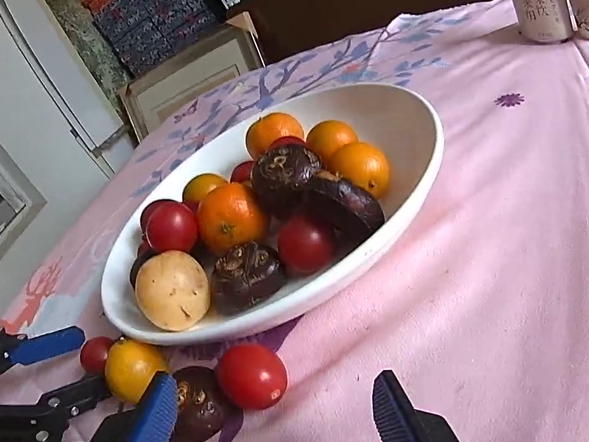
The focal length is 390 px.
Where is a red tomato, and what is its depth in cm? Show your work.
Location: (250, 372)
Edges: (226, 351), (277, 401)
Span in the image = √((277 − 226)² + (401 − 351)²) = 71 px
True span ≈ 3.1 cm
Depth = focal length × true span / span in the image = 390 × 3.1 / 71 = 17.0 cm
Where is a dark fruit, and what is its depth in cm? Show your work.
Location: (247, 274)
Edges: (211, 292), (279, 258)
Span in the image = √((279 − 211)² + (292 − 258)²) = 76 px
True span ≈ 4.0 cm
Depth = focal length × true span / span in the image = 390 × 4.0 / 76 = 20.5 cm
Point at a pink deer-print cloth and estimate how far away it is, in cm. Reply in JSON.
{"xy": [579, 297], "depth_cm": 12.8}
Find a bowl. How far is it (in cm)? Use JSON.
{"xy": [395, 119], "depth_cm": 24.6}
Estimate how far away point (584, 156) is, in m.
0.171
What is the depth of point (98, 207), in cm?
50.4
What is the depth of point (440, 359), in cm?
14.8
